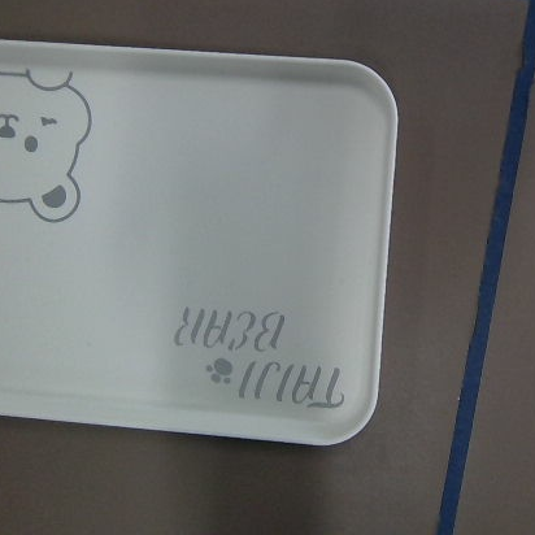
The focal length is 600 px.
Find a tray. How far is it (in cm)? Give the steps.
Pixel: (160, 222)
Edge pixels: (142, 427), (164, 51)
Span in pixels = √((164 − 142)² + (427 − 51)²) = 377 px
True span ≈ 22.5 cm
Depth = focal length × true span / span in pixels = 600 × 22.5 / 377 = 35.8 cm
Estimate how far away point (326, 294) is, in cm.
35.8
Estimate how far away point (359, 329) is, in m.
0.358
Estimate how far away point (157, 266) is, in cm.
36.2
